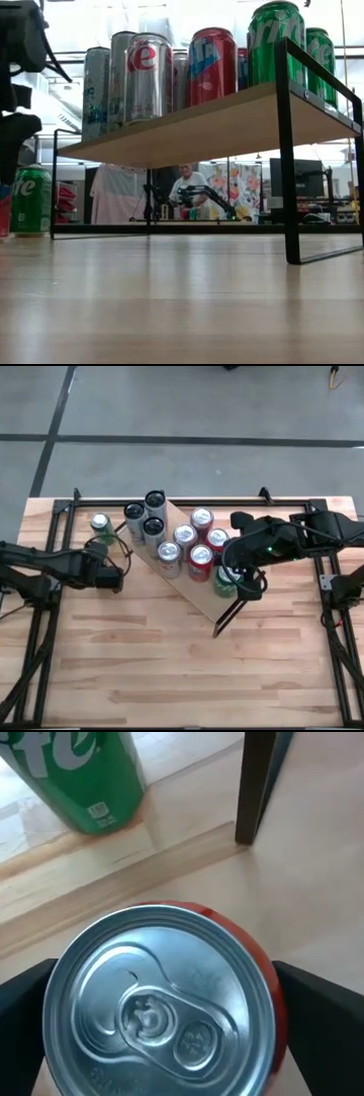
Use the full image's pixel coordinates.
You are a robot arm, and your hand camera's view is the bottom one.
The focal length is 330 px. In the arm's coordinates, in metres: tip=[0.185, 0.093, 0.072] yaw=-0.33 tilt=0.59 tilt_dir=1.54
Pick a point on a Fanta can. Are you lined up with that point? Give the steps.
Fanta can: pixel (161, 1010)
Spot straight below the gripper: (164, 974)
Error right in the picture ≈ 0.002 m
Error up in the picture ≈ -0.010 m
Picture right, in the arm's axes = (cos(yaw), sin(yaw)) = (cos(-0.33), sin(-0.33)) = (0.946, -0.324)
Picture up, in the arm's axes = (-sin(yaw), cos(yaw)) = (0.324, 0.946)
Move = error right × picture right + error up × picture up = 0.002 × (0.946, -0.324) + (-0.010) × (0.324, 0.946) = (-0.001, -0.010) m
Goal = tip + move = (0.185, 0.093) + (-0.001, -0.010) = (0.184, 0.083) m
Distance to move = √((-0.001)² + (-0.010)²) = 0.010 m
Lined up (within 0.02 m)? 0.010 < 0.02, so yes
